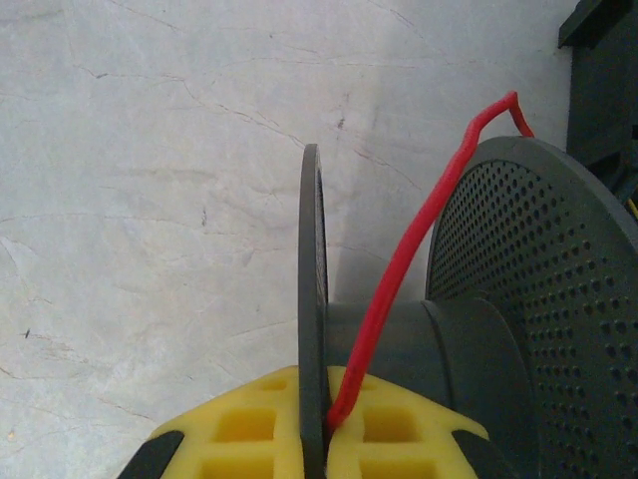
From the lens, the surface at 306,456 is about 6.3 cm away.
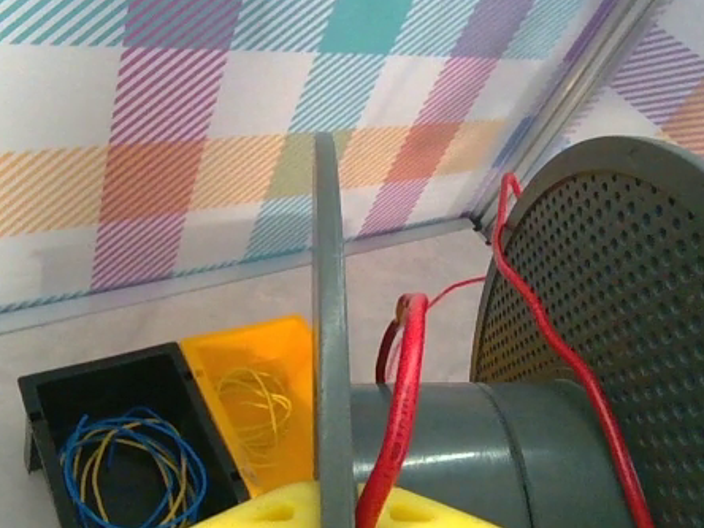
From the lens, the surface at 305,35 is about 53.3 cm away.
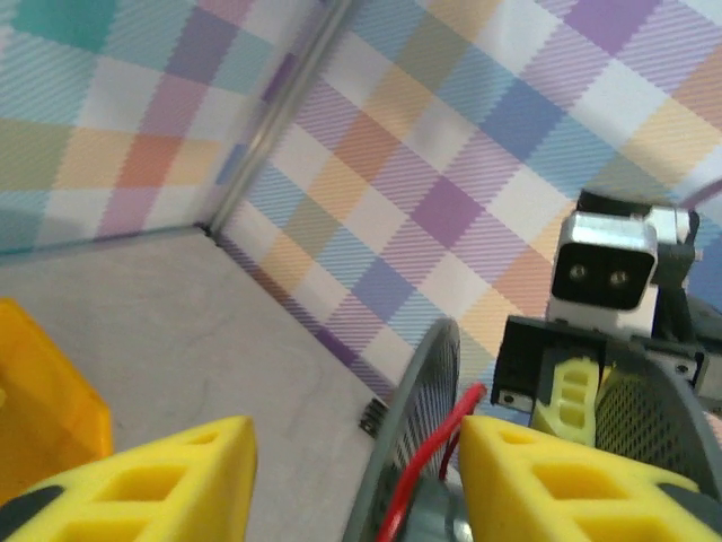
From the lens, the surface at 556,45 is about 62.1 cm away.
